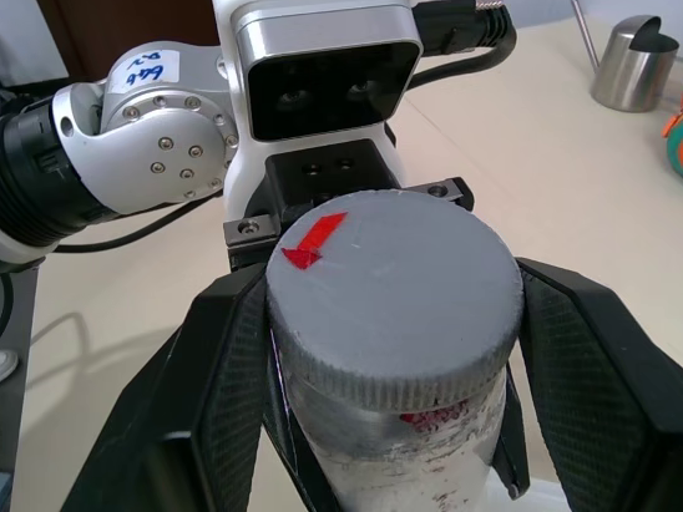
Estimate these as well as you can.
The grey ribbed lid at x=401, y=320 width?
5 centimetres
